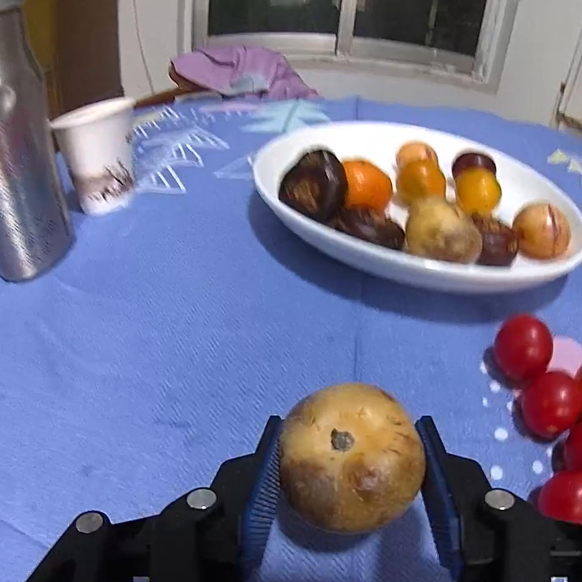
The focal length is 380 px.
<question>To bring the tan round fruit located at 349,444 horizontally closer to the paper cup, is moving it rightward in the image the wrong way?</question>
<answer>yes</answer>
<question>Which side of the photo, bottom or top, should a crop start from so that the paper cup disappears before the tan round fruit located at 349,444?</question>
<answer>top</answer>
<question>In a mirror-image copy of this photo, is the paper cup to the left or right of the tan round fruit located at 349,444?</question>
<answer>right</answer>
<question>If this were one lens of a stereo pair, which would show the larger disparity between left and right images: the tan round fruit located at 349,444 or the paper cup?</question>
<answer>the tan round fruit</answer>
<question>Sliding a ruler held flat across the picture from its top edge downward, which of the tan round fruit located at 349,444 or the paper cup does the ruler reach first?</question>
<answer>the paper cup</answer>
